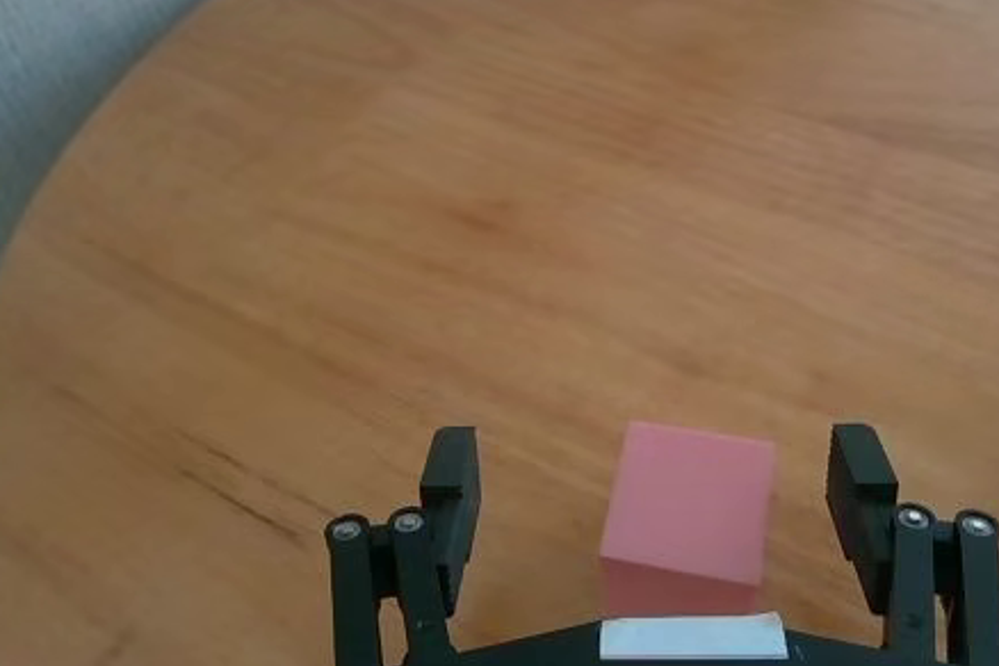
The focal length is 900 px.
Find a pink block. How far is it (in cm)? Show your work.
Position in the image: (683, 550)
Edge pixels: (608, 516), (765, 533)
Span in pixels = √((765 - 608)² + (533 - 516)²) = 158 px
True span ≈ 2.9 cm
Depth = focal length · true span / span in pixels = 900 · 2.9 / 158 = 16.5 cm
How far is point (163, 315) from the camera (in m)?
0.25
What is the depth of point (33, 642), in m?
0.19
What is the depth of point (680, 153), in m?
0.29
